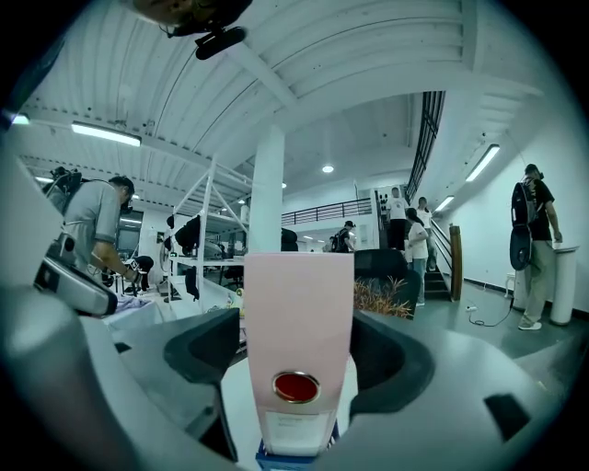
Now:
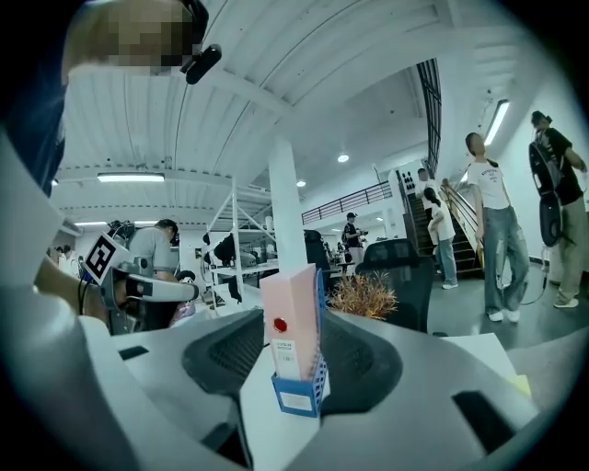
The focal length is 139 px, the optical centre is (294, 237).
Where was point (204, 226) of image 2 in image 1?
[172, 208]
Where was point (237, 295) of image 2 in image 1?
[194, 291]
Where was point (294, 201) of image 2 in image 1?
[277, 195]
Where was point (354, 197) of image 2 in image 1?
[331, 208]
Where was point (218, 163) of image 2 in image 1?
[202, 140]
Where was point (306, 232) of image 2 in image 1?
[284, 231]
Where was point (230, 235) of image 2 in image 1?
[197, 217]
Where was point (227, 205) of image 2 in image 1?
[201, 185]
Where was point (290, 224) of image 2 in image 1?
[268, 219]
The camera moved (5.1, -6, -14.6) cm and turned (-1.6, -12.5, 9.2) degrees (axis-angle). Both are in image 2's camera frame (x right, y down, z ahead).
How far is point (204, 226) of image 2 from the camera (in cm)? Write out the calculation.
Same point in image 1: (172, 208)
Lens distortion: too large to triangulate
Depth ≈ 535.9 cm
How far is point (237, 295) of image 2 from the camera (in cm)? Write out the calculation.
Same point in image 1: (194, 291)
Lens distortion: too large to triangulate
Depth ≈ 123.5 cm
